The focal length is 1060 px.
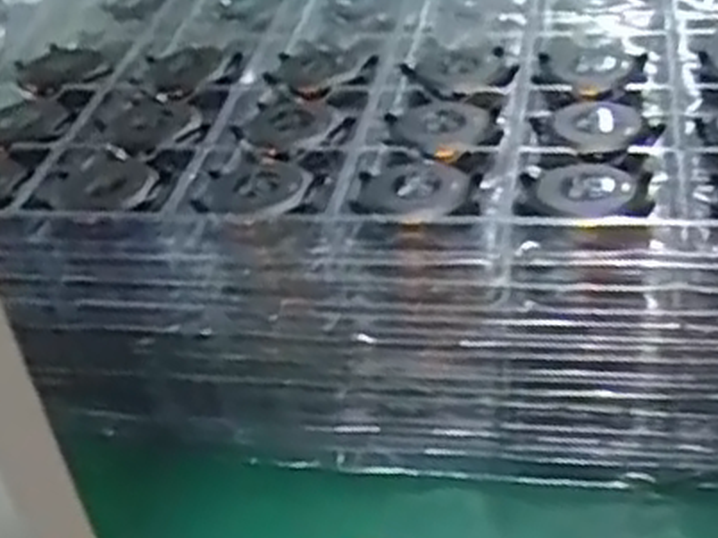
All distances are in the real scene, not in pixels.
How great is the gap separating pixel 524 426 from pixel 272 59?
236 mm

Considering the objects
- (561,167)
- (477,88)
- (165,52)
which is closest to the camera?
(561,167)

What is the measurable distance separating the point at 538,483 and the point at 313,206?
16.6 centimetres

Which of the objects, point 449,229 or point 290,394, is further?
point 290,394

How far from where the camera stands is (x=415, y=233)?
0.43 m

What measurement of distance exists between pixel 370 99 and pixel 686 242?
7.35 inches

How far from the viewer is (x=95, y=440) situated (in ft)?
1.73

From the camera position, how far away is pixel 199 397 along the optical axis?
19.89 inches

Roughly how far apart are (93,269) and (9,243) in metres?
0.04

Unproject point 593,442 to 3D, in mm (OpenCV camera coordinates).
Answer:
(108, 79, 476)

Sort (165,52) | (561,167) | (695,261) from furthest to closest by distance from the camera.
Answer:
(165,52)
(561,167)
(695,261)

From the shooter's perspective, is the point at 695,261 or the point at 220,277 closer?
the point at 695,261

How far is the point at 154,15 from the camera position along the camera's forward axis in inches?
25.15

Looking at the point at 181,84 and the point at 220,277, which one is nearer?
the point at 220,277

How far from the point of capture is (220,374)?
0.49m

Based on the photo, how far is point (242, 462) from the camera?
1.698ft

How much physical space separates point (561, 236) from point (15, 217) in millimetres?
233

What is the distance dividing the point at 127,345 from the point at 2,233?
2.93 inches

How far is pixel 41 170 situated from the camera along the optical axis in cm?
49.6

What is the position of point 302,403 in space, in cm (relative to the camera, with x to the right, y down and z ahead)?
(-2.6, 6.3, 49.5)

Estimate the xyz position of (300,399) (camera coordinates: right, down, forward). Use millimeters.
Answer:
(-27, 61, 494)

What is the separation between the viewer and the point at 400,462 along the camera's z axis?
19.74 inches

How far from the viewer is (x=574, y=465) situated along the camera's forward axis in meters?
0.48
